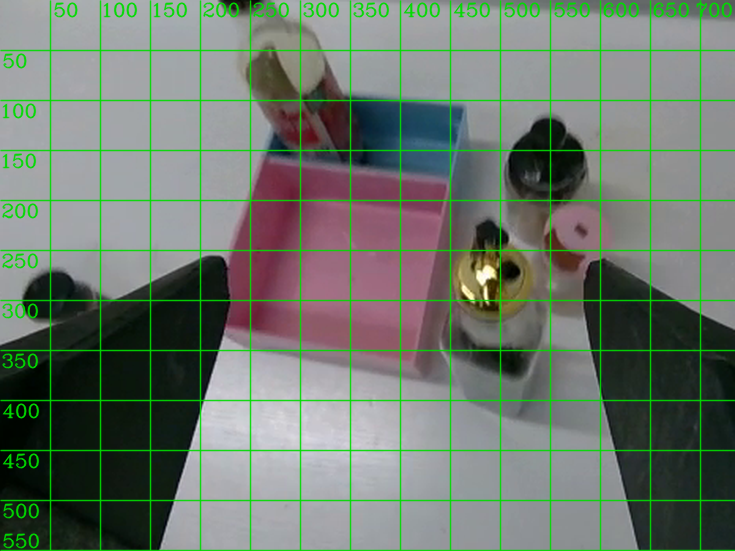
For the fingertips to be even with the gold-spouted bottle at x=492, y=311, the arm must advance 2.1 in.
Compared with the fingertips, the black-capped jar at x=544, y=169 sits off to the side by 3.5 in right.
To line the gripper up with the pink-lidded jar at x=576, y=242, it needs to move 4.3 in right.
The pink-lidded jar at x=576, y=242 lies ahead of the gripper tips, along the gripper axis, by 6.7 in.
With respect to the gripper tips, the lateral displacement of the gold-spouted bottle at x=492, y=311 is 1.3 in right.
